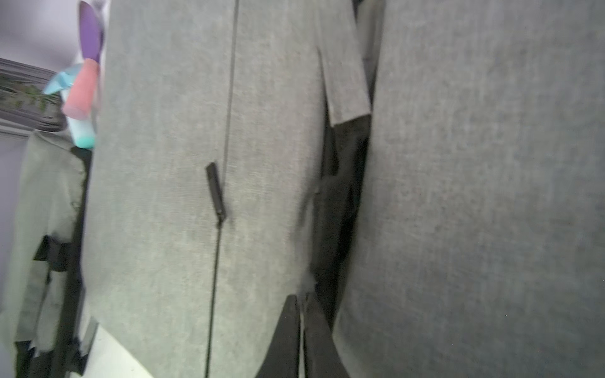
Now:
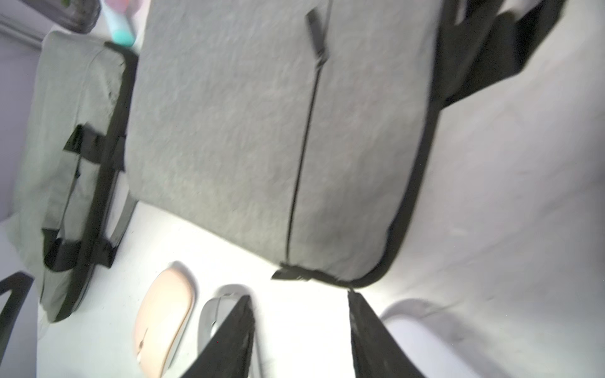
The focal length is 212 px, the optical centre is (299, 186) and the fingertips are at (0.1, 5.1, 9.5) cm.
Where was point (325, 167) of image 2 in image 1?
[231, 339]
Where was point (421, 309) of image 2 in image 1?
out of view
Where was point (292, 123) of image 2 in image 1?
[201, 281]
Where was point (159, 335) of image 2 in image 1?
out of view
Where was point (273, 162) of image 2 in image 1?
[188, 320]
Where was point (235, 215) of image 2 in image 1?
[161, 369]
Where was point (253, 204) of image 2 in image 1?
[175, 363]
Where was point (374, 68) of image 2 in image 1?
[266, 234]
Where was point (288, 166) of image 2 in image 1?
[200, 329]
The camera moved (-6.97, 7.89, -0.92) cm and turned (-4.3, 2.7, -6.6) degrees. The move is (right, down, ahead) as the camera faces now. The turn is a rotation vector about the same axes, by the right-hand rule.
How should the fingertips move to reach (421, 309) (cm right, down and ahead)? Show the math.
Same point in image 1: out of view, so can't triangulate
Estimated depth ≈ 13.3 cm
Right of the camera ≈ 7.7 cm
Down from the camera ≈ 7.2 cm
Offset = (right, down, depth) − fingertips = (7.7, 7.2, 13.3) − (0.1, 5.1, 9.5) = (7.6, 2.1, 3.8) cm
Would closing now pinch that exact spot? no
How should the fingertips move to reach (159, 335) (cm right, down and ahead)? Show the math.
Same point in image 1: out of view, so can't triangulate
Estimated depth ≈ 21.2 cm
Right of the camera ≈ -14.0 cm
Down from the camera ≈ 13.9 cm
Offset = (right, down, depth) − fingertips = (-14.0, 13.9, 21.2) − (0.1, 5.1, 9.5) = (-14.1, 8.8, 11.7) cm
Would closing now pinch that exact spot? no
